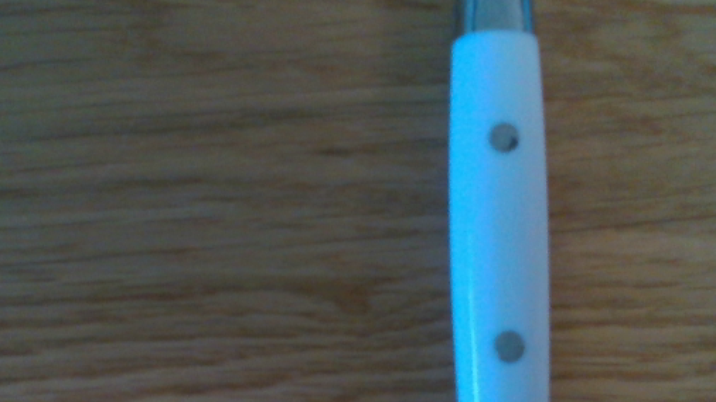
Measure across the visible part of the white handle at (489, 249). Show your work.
Real size ≈ 1.5 cm
Edge pixels: (450, 250), (546, 248)
Apparent size = √((546 - 450)² + (250 - 248)²) = 96 px
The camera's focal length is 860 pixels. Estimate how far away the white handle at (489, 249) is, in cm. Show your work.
Distance = focal length × real size / apparent size = 860 × 1.5 / 96 = 13.4 cm
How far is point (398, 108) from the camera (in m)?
0.158
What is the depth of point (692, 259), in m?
0.152
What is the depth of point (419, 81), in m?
0.159
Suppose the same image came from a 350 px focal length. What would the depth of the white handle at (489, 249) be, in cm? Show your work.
Distance = focal length × real size / apparent size = 350 × 1.5 / 96 = 5.5 cm
